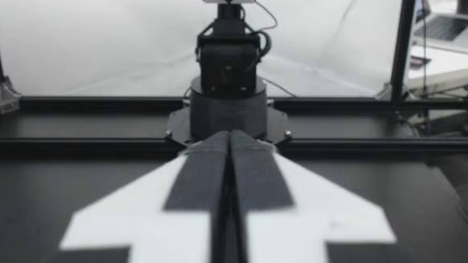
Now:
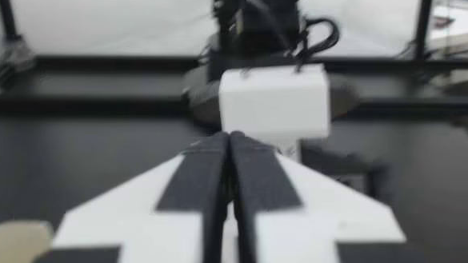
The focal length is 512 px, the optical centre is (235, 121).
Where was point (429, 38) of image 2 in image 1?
[406, 78]
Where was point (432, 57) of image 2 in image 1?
[409, 97]
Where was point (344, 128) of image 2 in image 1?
[323, 168]
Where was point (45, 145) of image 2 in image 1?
[27, 189]
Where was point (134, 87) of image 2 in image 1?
[117, 129]
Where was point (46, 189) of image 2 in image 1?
[27, 234]
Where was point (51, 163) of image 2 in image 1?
[33, 207]
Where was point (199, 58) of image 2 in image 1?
[183, 99]
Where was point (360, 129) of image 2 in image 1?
[339, 170]
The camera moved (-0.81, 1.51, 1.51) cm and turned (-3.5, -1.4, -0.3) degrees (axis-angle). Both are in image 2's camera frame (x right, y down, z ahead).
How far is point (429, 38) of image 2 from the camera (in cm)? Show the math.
In image 1: (406, 78)
Lens distortion: small
With the camera's turn undone = (406, 78) rotated by (3.5, 1.4, 0.3) degrees = (422, 47)
Disparity in y = 47 - 38 = 9 px, too small to triangulate
Estimated depth: about 90.5 cm
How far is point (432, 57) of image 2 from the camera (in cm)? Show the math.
In image 1: (409, 97)
Lens distortion: small
With the camera's turn undone = (409, 97) rotated by (3.5, 1.4, 0.3) degrees = (424, 66)
Disparity in y = 66 - 57 = 9 px, too small to triangulate
Estimated depth: about 92.8 cm
